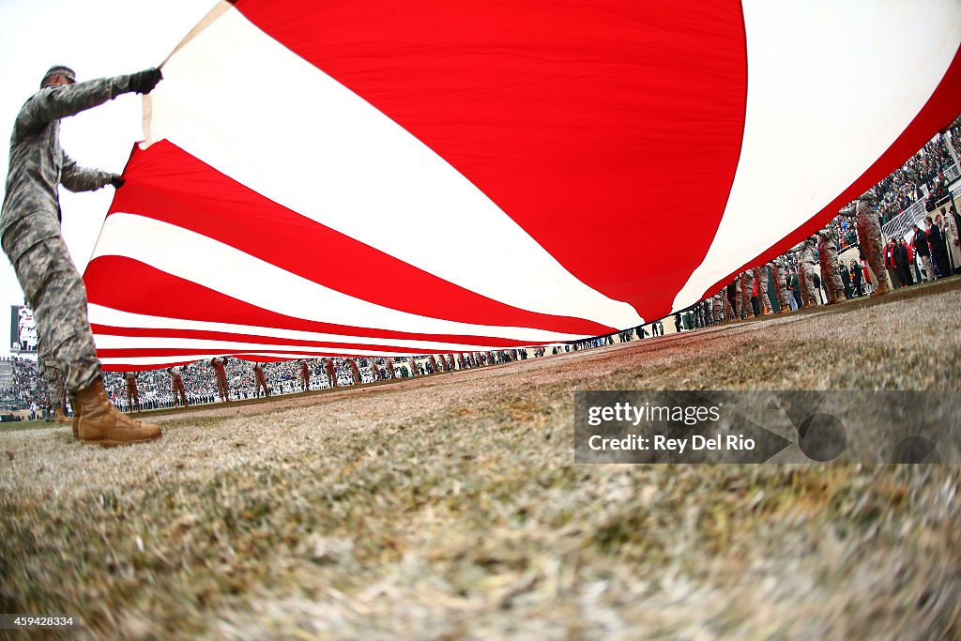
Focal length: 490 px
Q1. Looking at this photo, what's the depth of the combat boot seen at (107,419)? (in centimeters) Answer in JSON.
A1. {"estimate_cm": 170.2}

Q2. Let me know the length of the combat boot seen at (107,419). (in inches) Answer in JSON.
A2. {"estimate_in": 12.8}

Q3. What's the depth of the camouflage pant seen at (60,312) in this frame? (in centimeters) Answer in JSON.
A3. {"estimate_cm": 164.3}

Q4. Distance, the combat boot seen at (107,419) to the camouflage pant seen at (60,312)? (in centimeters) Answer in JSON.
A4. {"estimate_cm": 40.0}

